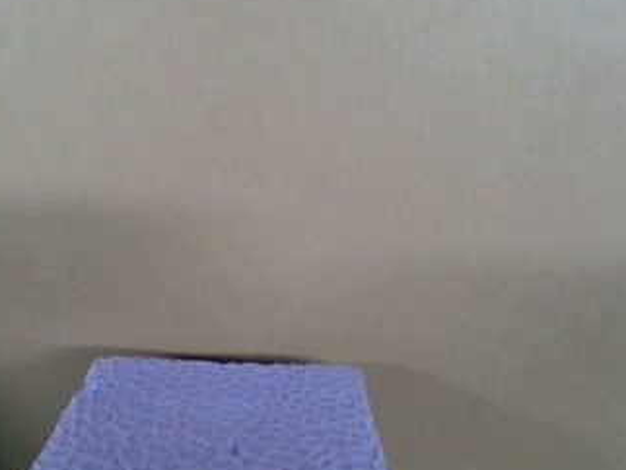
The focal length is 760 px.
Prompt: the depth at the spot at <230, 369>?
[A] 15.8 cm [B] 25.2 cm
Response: A

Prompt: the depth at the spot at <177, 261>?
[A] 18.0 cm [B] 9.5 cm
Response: A

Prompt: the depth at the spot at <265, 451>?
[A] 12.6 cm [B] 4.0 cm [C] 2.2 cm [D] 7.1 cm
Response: A

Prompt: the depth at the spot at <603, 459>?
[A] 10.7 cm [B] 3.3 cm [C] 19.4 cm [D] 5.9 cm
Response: C

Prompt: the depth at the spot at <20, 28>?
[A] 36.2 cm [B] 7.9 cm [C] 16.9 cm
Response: C

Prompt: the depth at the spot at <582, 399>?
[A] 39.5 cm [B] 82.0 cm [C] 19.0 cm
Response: C

